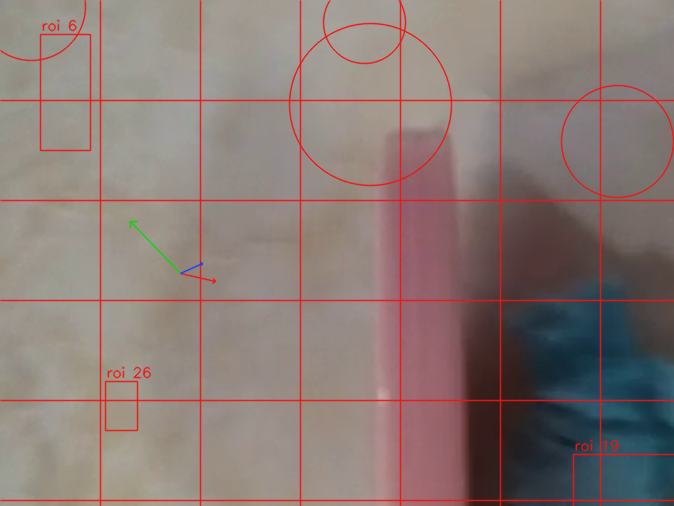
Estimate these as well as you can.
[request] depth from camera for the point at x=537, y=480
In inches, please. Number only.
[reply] 7.3
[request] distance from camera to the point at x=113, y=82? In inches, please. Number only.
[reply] 14.3
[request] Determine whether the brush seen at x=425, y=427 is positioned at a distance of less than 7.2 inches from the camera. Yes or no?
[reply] Yes.
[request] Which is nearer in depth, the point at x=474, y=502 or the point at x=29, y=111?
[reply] point at x=474, y=502
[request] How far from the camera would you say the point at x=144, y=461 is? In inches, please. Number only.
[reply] 12.4
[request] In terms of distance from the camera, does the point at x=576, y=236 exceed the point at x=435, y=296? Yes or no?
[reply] Yes.
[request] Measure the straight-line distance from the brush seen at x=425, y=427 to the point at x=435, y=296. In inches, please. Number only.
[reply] 0.6
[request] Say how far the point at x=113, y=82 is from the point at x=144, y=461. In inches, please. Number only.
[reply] 5.3
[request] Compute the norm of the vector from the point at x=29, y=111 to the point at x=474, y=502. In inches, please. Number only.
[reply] 10.9
